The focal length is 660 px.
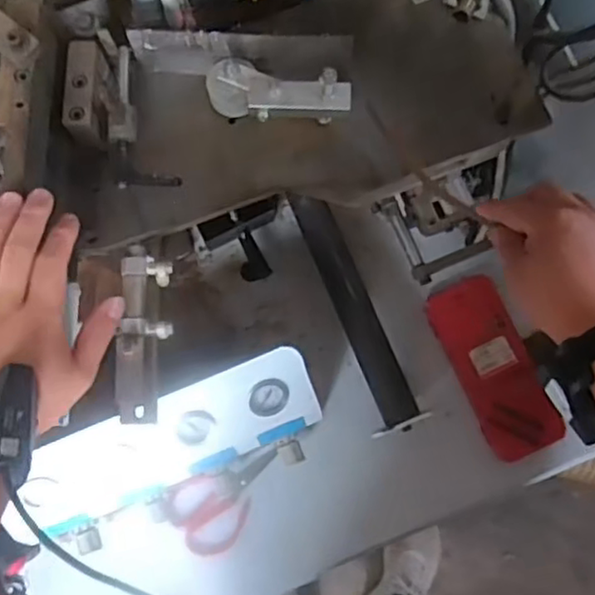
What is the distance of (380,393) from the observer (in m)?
0.837

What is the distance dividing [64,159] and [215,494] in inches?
18.59

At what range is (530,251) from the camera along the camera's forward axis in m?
0.516

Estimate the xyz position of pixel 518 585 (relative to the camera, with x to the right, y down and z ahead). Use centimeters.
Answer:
(46.4, 60.6, 142.9)

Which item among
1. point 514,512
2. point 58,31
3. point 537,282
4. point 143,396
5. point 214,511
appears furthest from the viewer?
point 514,512

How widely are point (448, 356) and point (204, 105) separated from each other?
50.5 centimetres

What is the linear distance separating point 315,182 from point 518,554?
113.1 centimetres

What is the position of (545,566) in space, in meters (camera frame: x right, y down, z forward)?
(0.516, 0.559, 1.411)

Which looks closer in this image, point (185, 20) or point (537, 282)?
point (537, 282)

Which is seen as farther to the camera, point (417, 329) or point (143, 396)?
point (417, 329)

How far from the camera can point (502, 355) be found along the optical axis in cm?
91.5

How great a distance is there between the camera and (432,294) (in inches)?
36.72

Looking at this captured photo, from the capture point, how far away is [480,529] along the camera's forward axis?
4.844ft

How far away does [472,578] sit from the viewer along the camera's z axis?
1.462 meters

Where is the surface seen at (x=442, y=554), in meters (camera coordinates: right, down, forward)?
(0.319, 0.566, 1.487)

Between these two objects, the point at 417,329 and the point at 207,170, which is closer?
the point at 207,170

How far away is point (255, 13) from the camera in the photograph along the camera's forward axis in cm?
65.9

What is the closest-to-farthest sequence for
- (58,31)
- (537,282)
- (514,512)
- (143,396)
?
(537,282) < (58,31) < (143,396) < (514,512)

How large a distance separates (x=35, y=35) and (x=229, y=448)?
490 millimetres

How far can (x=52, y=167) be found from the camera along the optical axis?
58.0 centimetres

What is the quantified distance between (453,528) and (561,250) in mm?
1144

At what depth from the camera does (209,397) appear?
2.468 ft

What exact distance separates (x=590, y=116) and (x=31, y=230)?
1.744 feet
